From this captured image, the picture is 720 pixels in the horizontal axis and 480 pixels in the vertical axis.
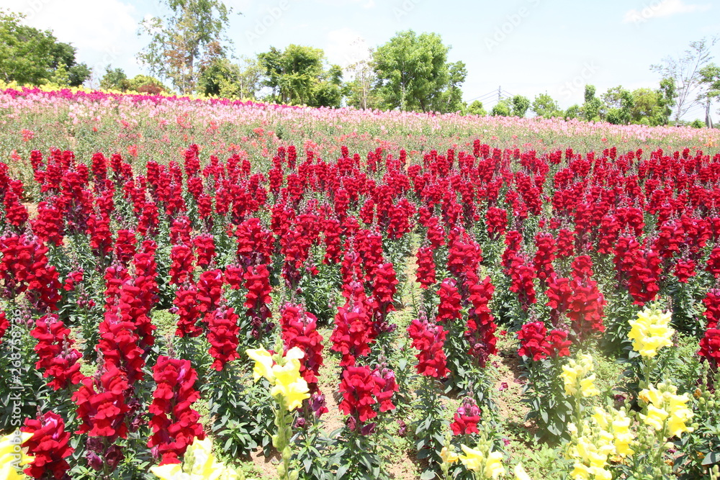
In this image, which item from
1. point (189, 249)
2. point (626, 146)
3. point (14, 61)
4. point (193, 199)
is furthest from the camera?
point (14, 61)

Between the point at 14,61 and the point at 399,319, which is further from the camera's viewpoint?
the point at 14,61

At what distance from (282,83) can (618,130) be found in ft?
112

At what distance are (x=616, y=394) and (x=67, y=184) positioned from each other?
330 inches

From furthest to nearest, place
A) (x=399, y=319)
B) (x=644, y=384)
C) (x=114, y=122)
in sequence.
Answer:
(x=114, y=122), (x=399, y=319), (x=644, y=384)

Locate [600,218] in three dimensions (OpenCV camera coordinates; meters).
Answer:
(4.16, -0.37, 7.96)

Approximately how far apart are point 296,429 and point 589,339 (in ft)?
12.8

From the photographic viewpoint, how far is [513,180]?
11.9 meters

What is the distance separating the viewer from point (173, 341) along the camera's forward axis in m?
3.92

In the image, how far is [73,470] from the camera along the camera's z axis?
3.16 meters

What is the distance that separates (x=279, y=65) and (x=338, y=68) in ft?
26.4

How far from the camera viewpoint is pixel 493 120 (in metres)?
24.4

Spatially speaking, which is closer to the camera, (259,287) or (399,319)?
(259,287)

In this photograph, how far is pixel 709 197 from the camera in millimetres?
9117

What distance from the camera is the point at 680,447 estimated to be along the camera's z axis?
363cm

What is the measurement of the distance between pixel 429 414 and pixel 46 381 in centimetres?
356

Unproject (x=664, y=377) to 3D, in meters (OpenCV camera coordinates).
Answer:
(2.46, 1.11, 3.71)

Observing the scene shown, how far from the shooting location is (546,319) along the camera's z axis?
5.75 m

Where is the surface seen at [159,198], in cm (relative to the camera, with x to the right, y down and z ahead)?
(-378, -77, 866)

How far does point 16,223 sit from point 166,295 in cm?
267

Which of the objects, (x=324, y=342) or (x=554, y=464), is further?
(x=324, y=342)

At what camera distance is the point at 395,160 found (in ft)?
43.1

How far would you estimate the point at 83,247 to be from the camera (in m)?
7.06
